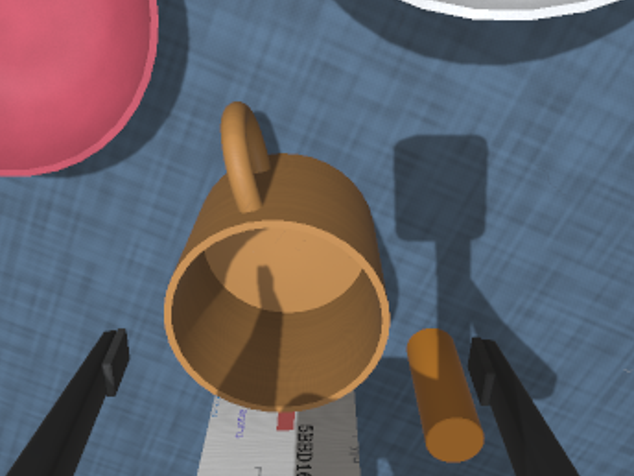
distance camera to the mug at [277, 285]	333mm
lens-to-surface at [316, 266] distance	329mm
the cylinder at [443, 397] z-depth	298mm
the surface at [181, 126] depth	301mm
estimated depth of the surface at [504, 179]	312mm
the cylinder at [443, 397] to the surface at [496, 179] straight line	106mm
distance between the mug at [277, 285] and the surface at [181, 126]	95mm
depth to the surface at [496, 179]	312mm
